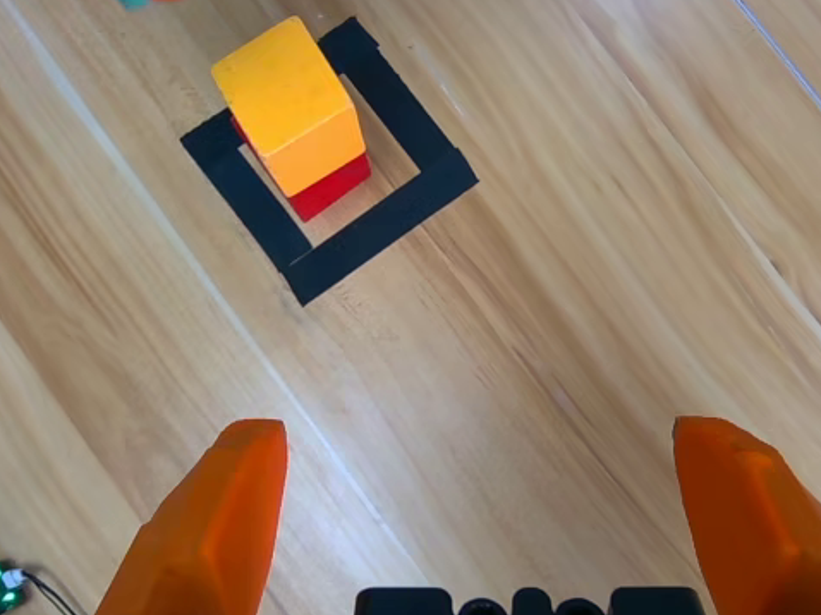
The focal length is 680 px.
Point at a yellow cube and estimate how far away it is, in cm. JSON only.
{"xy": [289, 102], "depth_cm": 23.8}
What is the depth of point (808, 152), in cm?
31.8
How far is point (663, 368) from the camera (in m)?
0.313
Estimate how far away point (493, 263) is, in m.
0.316
